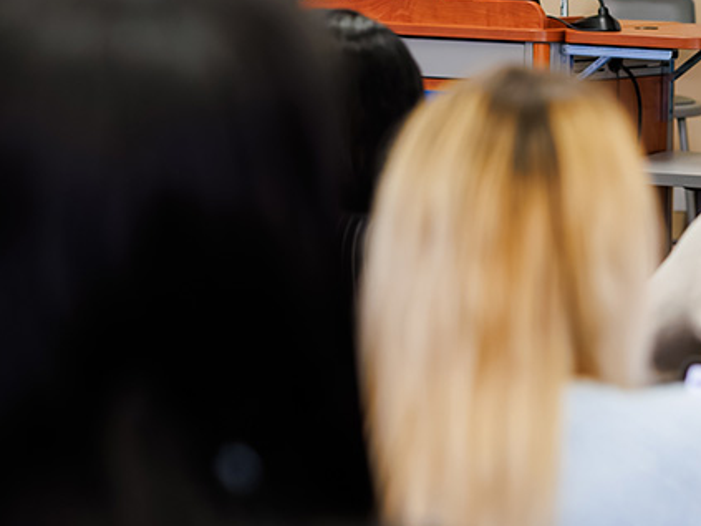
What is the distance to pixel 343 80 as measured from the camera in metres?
2.03

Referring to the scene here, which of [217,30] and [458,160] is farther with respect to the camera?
[458,160]

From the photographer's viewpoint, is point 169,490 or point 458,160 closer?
point 169,490

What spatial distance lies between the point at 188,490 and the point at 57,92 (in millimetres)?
156

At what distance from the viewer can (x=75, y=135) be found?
0.67 m

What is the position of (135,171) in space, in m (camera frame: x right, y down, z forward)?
(-0.08, -0.03, 0.67)

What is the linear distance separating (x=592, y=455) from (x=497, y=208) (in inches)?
6.2

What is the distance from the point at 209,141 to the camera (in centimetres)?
67

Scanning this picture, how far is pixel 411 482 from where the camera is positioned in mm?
964

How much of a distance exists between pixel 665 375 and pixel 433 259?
1.09m

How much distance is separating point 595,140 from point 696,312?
33.7 inches

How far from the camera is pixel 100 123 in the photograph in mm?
671

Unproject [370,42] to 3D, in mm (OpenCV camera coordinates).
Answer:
(23, -258, 2075)

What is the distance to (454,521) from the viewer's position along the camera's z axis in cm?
97

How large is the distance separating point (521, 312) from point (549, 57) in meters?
3.32

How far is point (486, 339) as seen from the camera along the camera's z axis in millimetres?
1004

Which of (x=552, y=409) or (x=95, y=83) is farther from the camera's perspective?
(x=552, y=409)

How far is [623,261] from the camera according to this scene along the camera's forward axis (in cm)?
106

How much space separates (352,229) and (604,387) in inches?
32.9

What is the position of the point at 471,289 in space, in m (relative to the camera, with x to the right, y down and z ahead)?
(0.07, 0.02, 1.01)

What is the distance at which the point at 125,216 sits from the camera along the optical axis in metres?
0.67
